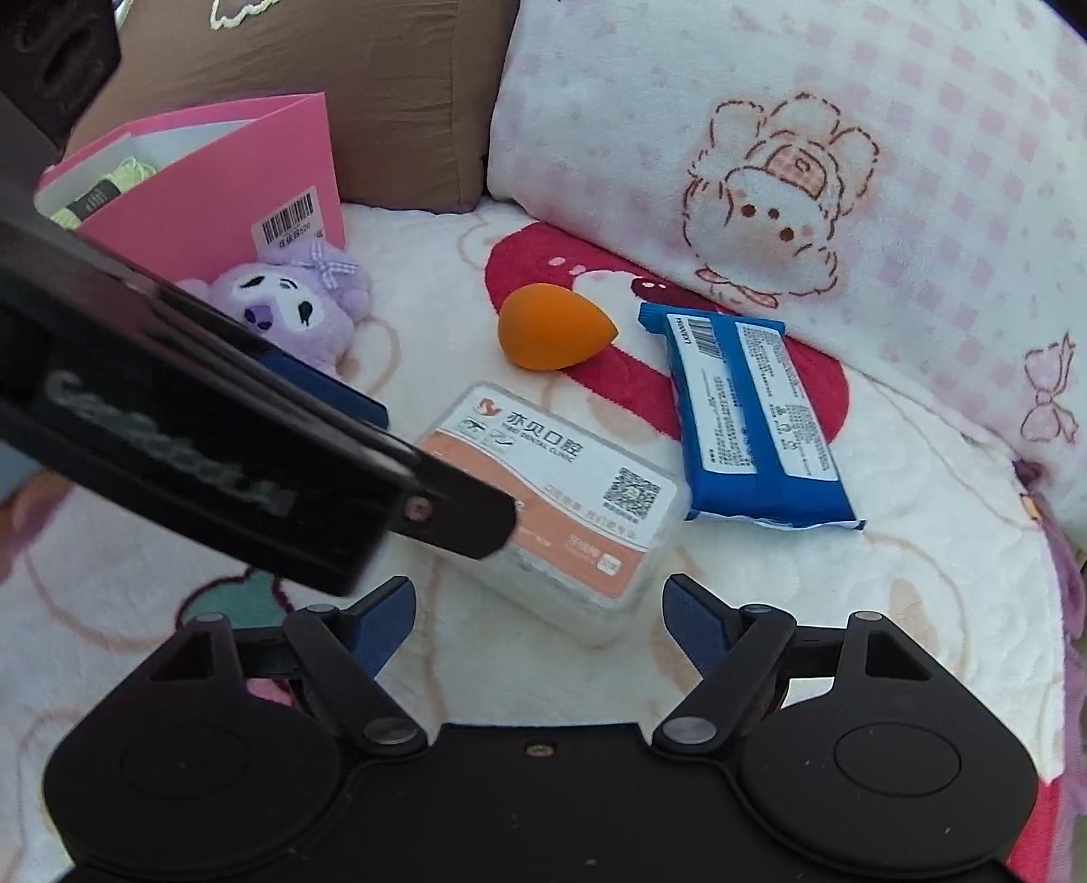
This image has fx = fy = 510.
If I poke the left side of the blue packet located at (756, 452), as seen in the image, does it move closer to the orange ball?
No.

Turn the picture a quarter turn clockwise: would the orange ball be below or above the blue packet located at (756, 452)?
Above.

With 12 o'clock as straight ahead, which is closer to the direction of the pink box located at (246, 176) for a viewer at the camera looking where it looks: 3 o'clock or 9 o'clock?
9 o'clock.

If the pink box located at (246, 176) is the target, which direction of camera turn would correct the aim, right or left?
Left.

